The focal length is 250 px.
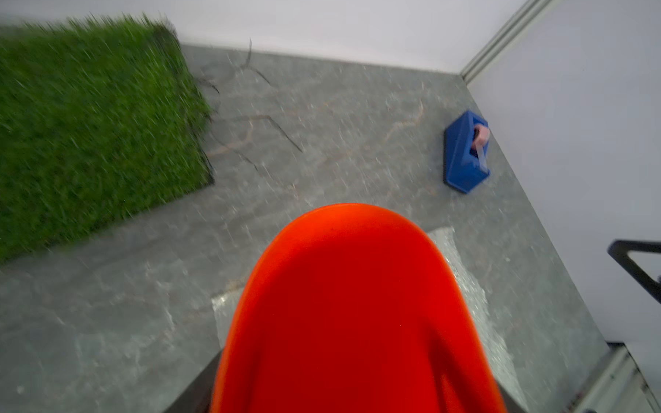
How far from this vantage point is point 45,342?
0.731 ft

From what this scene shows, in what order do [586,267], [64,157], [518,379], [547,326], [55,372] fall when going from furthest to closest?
[586,267]
[547,326]
[518,379]
[64,157]
[55,372]

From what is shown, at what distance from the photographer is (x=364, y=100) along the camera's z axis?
0.506m

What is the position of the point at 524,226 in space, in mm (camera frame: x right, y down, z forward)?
(447, 44, 557)

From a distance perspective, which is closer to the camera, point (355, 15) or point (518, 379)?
point (518, 379)

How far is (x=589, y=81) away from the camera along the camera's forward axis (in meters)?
0.499

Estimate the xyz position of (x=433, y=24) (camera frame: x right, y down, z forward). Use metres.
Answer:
(0.229, -0.377, 0.538)

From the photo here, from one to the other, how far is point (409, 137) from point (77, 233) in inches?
20.52

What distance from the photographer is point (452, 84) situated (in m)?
0.673

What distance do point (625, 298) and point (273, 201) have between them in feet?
2.392

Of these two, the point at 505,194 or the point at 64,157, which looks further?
the point at 505,194

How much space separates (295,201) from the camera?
14.29 inches

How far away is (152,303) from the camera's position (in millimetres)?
260

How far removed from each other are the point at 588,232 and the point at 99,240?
2.803 ft

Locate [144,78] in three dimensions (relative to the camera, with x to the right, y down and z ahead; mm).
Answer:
(-221, -143, 297)

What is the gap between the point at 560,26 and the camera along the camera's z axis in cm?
52.3

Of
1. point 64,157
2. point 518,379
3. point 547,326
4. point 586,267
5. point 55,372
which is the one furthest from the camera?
point 586,267

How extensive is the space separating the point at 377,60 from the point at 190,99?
42.6cm

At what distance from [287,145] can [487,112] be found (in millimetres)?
590

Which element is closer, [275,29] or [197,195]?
[197,195]

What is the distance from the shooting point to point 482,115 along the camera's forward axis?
67.7 centimetres

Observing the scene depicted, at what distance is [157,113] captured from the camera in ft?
0.960

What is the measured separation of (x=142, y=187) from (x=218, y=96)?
17.4 centimetres
